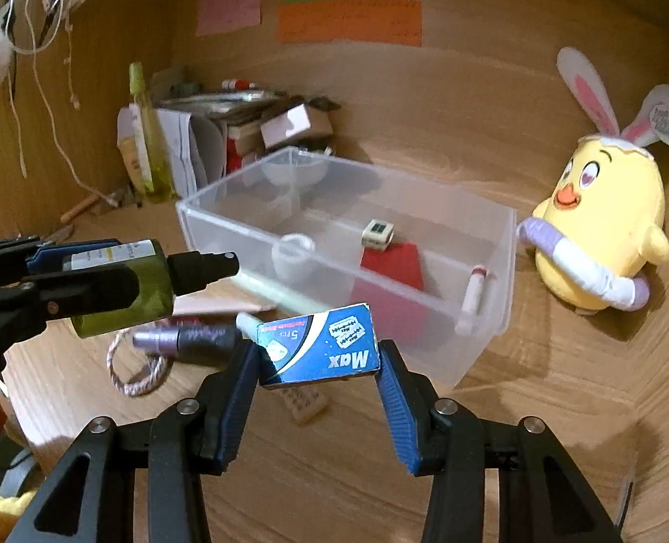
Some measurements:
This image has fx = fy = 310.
From where the picture was taken, point (495, 313) is about 17 centimetres away.
From the lens, point (209, 490) is about 13 centimetres away.
Looking at point (158, 436) and point (260, 103), the camera sits closer to point (158, 436).
The z-distance from the camera to point (98, 313) is 10 centimetres.
The estimated depth of point (342, 430) from the camera is 17 centimetres.
